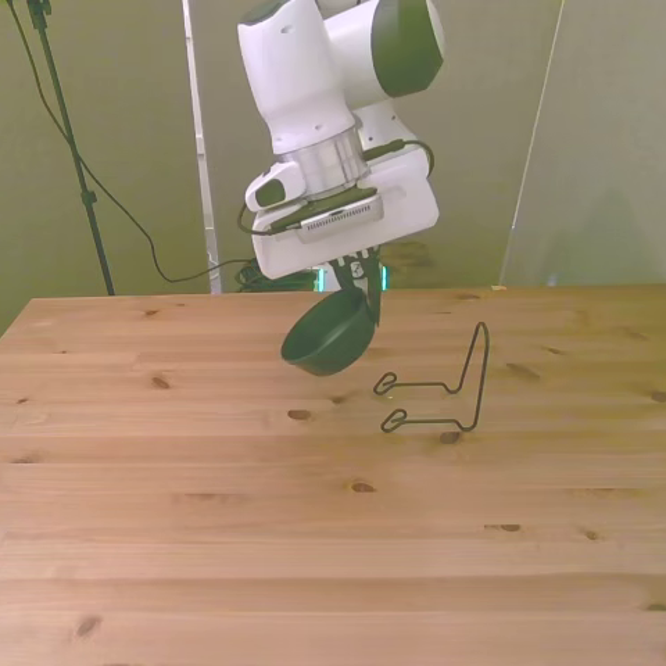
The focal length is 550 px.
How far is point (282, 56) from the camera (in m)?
0.49
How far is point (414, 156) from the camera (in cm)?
55.6
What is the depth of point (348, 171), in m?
0.53
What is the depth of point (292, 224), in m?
0.58
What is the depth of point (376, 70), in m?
0.54
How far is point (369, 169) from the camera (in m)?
0.56
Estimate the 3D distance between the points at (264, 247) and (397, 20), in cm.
24.9
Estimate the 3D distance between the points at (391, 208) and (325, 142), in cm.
10.3
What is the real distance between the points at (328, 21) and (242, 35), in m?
0.11
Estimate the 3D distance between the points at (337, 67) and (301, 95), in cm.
5.0
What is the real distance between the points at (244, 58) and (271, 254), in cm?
19.1
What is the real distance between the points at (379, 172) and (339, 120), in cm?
6.8
